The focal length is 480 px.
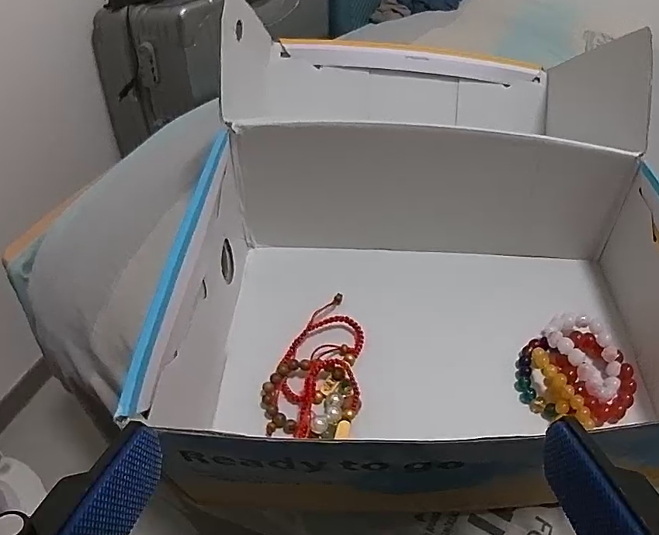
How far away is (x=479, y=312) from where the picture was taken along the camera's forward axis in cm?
36.1

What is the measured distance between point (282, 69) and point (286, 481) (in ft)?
1.543

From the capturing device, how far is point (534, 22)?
1008 mm

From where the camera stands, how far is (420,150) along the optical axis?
34.2cm

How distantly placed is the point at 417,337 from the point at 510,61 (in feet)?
1.316

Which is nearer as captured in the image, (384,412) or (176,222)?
(384,412)

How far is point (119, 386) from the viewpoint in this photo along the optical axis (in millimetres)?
373

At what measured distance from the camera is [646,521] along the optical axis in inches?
2.36

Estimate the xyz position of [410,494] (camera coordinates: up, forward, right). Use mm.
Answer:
(-115, 222, 41)

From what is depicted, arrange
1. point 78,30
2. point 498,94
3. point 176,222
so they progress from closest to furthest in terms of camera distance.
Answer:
point 176,222 → point 498,94 → point 78,30

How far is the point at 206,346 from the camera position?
28.9 centimetres

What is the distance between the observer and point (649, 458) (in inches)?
7.90

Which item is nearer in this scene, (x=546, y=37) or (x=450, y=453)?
(x=450, y=453)

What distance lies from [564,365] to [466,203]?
15.0 centimetres

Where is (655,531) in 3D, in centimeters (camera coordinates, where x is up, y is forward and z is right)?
(-4.4, 5.7, 5.5)

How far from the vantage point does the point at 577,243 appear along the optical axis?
1.289 feet

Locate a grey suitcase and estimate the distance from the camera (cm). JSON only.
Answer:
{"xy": [166, 57], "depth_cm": 69.5}

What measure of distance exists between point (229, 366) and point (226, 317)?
0.035 metres
